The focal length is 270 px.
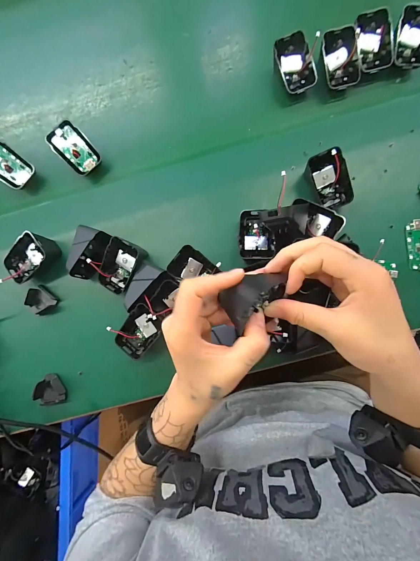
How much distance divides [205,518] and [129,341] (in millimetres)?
205

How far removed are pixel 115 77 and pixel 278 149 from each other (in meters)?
0.276

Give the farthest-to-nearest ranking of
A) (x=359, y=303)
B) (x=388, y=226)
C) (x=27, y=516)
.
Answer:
1. (x=27, y=516)
2. (x=388, y=226)
3. (x=359, y=303)

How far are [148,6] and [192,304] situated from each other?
510 millimetres

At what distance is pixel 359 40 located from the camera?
373mm

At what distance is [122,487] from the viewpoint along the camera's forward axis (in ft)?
0.981

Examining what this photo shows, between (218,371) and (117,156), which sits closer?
(218,371)

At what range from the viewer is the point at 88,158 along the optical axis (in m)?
0.385

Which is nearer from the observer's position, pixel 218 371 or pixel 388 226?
pixel 218 371

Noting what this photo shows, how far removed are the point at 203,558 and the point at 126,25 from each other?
66.2cm

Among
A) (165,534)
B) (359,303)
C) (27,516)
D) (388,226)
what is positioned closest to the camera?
(359,303)

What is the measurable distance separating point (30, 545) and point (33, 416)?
374 millimetres

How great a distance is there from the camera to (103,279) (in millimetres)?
366

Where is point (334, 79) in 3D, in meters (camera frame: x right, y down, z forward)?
(0.172, -0.277, 0.379)

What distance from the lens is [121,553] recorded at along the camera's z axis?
24.1 centimetres

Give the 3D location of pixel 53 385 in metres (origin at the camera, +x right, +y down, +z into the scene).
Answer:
(-0.202, 0.136, 0.355)

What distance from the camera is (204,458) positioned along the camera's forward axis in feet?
1.226

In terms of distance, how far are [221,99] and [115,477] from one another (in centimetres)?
50.7

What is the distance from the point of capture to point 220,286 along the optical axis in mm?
212

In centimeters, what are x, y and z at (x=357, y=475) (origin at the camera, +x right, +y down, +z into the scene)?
(12.6, 16.6, 23.5)

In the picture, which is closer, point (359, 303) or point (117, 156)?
point (359, 303)

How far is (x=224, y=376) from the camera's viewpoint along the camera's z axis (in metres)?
0.217

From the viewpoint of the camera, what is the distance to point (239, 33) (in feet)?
1.354
